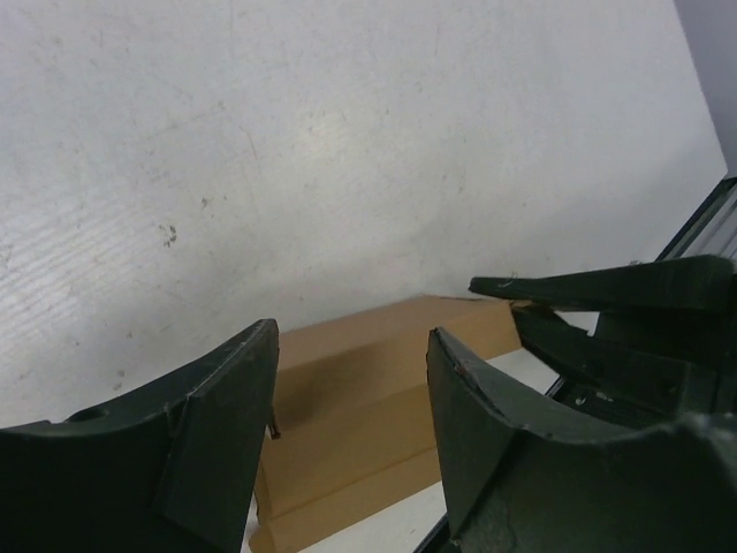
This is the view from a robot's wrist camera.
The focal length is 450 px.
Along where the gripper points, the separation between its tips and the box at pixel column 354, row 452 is 1.0 cm.
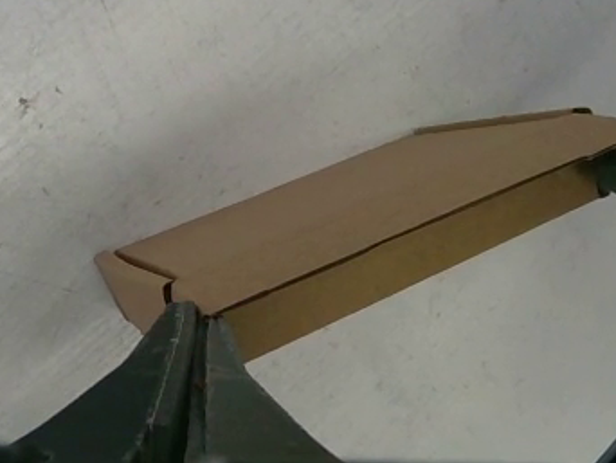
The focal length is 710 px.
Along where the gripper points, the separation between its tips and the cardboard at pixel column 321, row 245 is 2.8 cm.
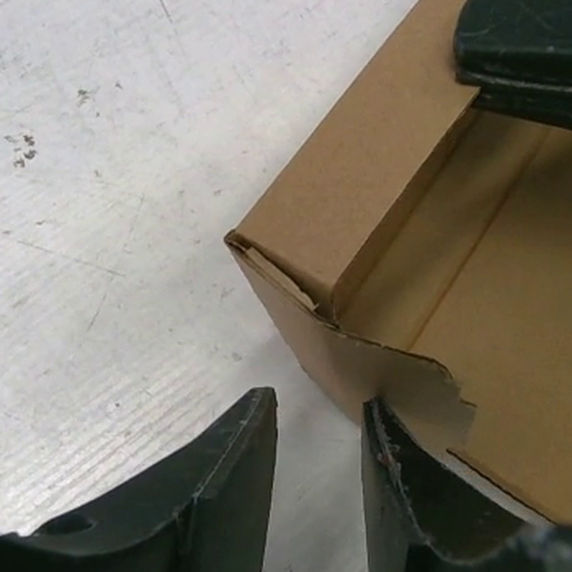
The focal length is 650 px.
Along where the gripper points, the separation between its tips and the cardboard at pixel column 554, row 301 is 6.2 cm.
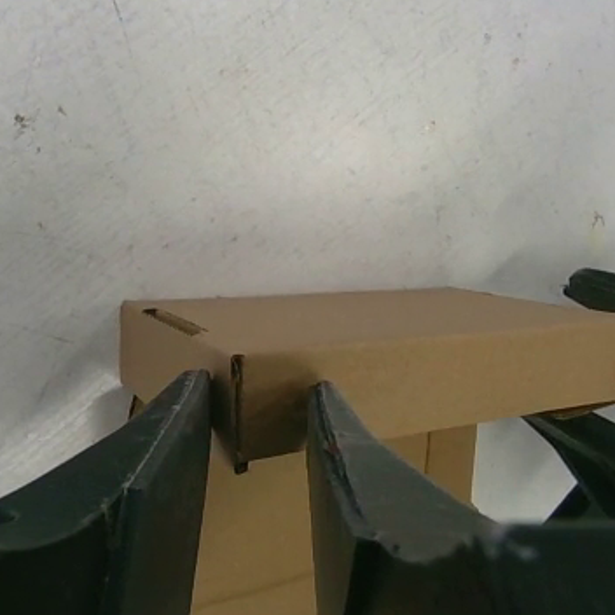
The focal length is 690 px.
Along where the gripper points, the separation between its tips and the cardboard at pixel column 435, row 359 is 1.5 cm.
